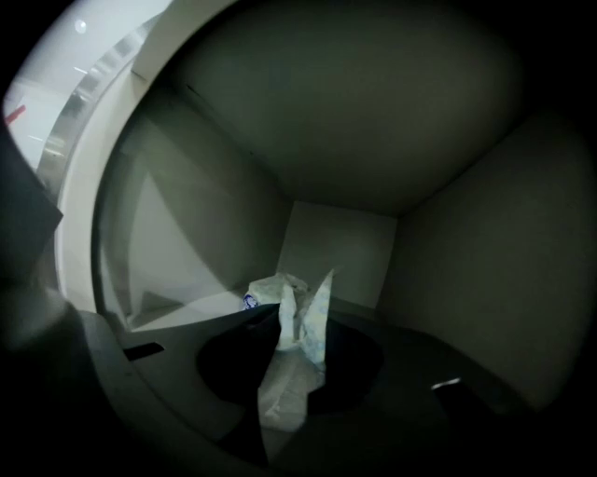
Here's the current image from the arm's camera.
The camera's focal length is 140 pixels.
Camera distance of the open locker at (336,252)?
about 36.2 centimeters
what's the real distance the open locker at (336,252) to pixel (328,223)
about 8.0 centimeters
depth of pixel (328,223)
about 37.4 centimeters
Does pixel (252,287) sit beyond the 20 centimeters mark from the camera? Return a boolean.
false
